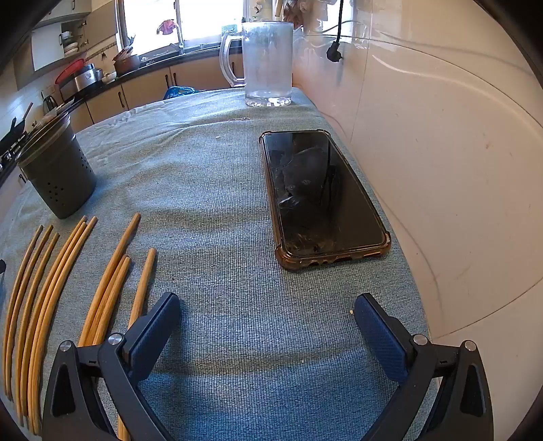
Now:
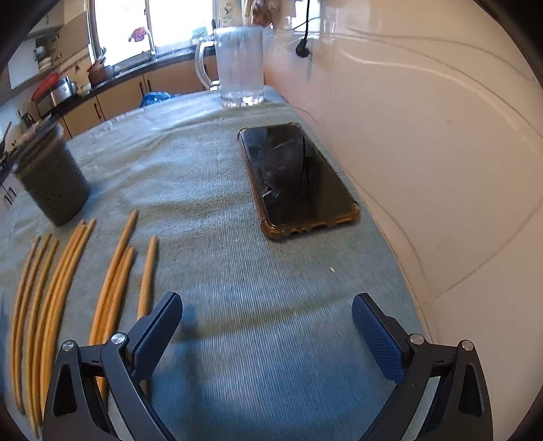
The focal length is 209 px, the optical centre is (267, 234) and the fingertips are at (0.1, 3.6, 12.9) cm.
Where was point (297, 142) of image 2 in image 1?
[322, 149]
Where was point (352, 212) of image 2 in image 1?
[382, 245]
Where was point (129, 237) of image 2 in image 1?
[127, 244]
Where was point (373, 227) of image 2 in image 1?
[402, 262]
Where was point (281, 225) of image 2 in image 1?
[299, 253]
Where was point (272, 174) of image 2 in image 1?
[295, 187]
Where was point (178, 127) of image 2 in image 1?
[196, 123]
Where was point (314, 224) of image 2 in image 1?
[337, 255]
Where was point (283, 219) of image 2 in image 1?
[301, 245]
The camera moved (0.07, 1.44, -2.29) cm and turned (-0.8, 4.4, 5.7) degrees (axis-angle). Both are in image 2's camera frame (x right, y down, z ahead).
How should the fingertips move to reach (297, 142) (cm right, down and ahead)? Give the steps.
Same point in image 1: (322, 149)
Lens distortion: small
With the camera's turn undone = (322, 149) rotated by (0.8, -4.4, -5.7) degrees = (297, 143)
Parallax in y = 143 - 142 = 1 px, too small to triangulate
Depth ≈ 20.6 cm
Right of the camera ≈ 3.1 cm
Down from the camera ≈ -9.8 cm
Offset = (right, down, depth) - fingertips = (3.1, -9.8, 20.6) - (0.1, 3.6, 12.9) = (3.0, -13.4, 7.7) cm
Between the fingers? no
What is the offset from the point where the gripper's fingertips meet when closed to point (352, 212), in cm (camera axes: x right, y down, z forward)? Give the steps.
Same point in image 1: (382, 245)
Lens distortion: significant, but it mostly cancels in the depth
With the camera's turn undone = (382, 245) rotated by (0.8, -4.4, -5.7) degrees = (362, 231)
Parallax in y = 231 - 212 = 19 px
Pixels from centre = 231 - 234 = -3 px
Depth = (focal length · move down - pixels from centre · move ahead) / parallax = (209 · 1.44 - (-3) · (-2.29)) / 19 = (300.96 - 6.87) / 19 = 294.09 / 19 = 15.5 cm
Right of the camera ≈ 6.7 cm
Down from the camera ≈ -1.7 cm
Offset = (right, down, depth) - fingertips = (6.7, -1.7, 15.5) - (0.1, 3.6, 12.9) = (6.6, -5.3, 2.6) cm
Between the fingers? no
